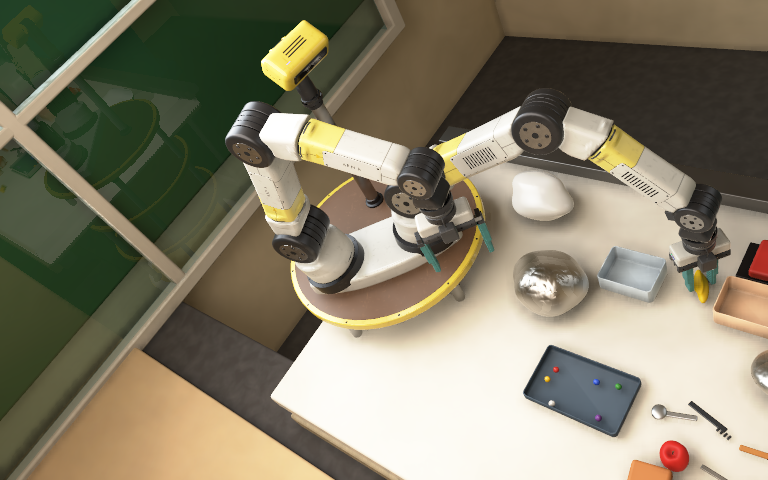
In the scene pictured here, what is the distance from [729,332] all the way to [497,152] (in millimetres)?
634

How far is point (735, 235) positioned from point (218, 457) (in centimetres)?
145.9

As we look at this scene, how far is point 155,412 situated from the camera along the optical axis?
2.017 m

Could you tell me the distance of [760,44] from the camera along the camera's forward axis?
2.853 meters

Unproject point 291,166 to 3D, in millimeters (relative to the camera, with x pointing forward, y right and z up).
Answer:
(1419, -202, 160)

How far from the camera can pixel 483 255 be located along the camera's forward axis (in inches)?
70.33

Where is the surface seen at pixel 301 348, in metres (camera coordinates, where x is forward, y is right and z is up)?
(2.870, -0.364, -0.478)

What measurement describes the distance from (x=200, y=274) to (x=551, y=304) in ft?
4.465

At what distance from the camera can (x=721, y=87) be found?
9.313 ft

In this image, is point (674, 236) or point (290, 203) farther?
point (674, 236)

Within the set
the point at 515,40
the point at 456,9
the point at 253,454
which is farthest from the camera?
the point at 515,40

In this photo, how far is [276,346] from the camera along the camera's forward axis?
114.34 inches

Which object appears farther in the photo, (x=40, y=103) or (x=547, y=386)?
(x=40, y=103)

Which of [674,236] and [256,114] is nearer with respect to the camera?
[256,114]

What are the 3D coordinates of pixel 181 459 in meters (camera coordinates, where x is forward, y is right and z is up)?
(1.868, -0.581, -0.629)

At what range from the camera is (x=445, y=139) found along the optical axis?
6.793 ft

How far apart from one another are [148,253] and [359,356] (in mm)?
904

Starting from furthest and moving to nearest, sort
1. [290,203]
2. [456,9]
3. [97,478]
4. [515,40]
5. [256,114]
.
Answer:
1. [515,40]
2. [456,9]
3. [97,478]
4. [290,203]
5. [256,114]

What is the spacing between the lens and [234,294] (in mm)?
2647

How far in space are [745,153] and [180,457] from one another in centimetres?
235.2

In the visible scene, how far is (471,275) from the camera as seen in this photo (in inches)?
69.33

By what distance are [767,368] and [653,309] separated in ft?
0.920

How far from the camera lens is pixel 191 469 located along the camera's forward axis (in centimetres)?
183.3
